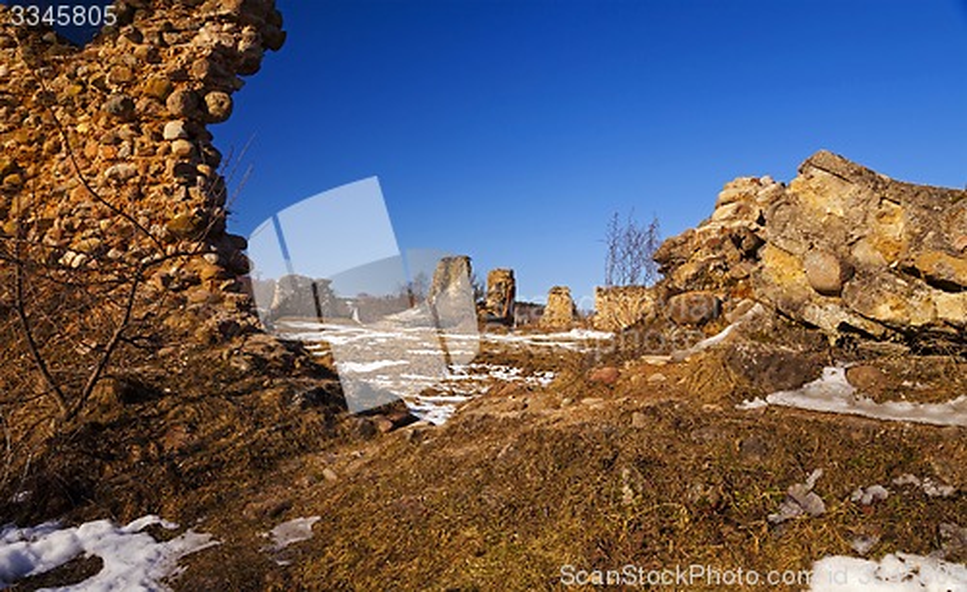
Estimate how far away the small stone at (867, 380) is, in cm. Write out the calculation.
Edge pixels: (847, 380), (887, 380)
Real size ~ 25.8 cm
Size in the image = 887 - 847 = 40 px
Focal length ~ 580 px
Distance = focal length * real size / size in the image = 580 * 25.8 / 40 = 374.1 cm
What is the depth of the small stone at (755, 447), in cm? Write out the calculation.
Edge pixels: (737, 447), (770, 447)
Real size ~ 16.8 cm
Size in the image = 770 - 737 = 33 px
Distance = focal length * real size / size in the image = 580 * 16.8 / 33 = 295.3 cm
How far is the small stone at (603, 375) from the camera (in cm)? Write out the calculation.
Edge pixels: (588, 375), (620, 375)
Real size ~ 26.3 cm
Size in the image = 620 - 588 = 32 px
Distance = focal length * real size / size in the image = 580 * 26.3 / 32 = 476.7 cm
